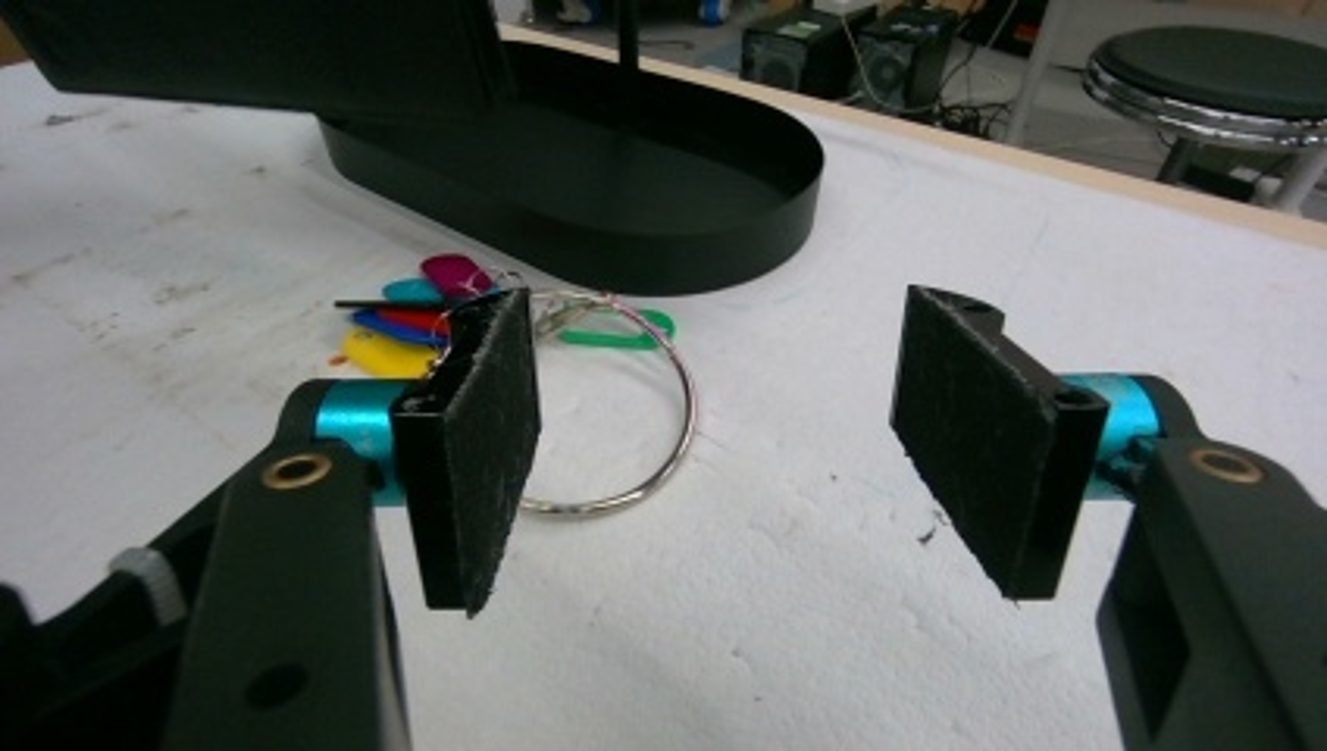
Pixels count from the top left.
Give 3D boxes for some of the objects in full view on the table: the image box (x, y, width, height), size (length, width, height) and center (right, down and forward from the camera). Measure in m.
1. silver metal ring: [520, 291, 178, 225]; [0.096, 0.056, 0.017]; [-0.018, 0.002, 0.232] m

